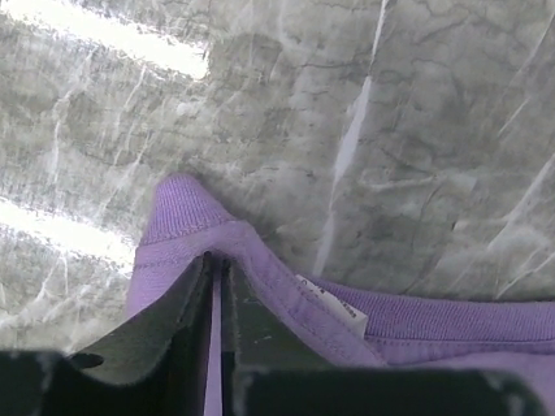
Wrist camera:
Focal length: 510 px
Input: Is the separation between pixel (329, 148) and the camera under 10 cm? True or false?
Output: false
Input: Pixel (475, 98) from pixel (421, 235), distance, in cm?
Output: Estimated: 4.6 cm.
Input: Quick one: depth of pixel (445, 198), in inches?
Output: Close to 6.6 in.
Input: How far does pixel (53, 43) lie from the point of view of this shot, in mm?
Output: Around 150 mm.
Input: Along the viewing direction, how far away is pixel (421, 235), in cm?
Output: I'd estimate 17.1 cm.
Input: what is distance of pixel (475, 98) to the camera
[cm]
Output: The depth is 16.1 cm.
